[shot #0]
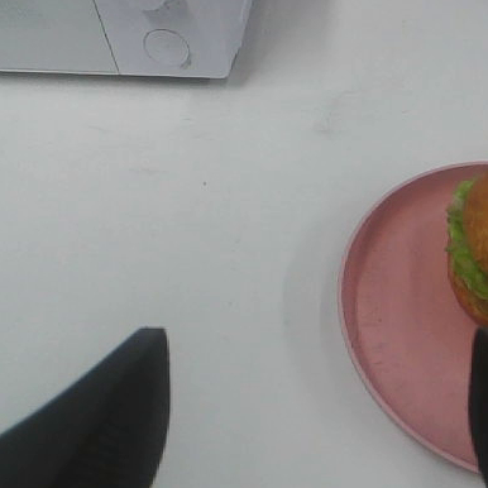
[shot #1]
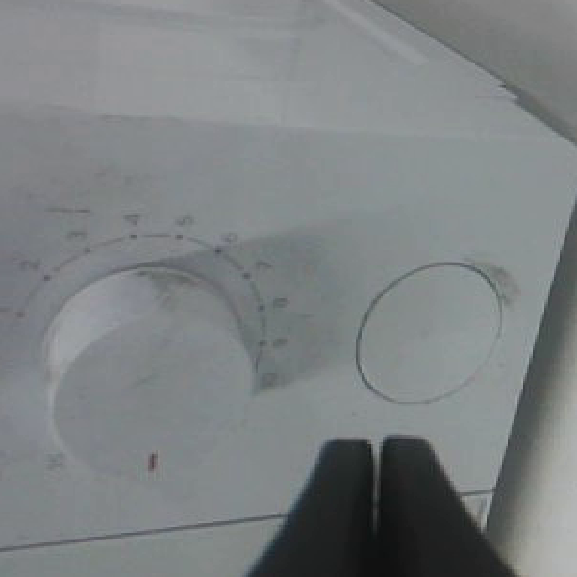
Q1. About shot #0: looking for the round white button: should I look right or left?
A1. left

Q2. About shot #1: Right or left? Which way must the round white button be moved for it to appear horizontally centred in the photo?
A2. left

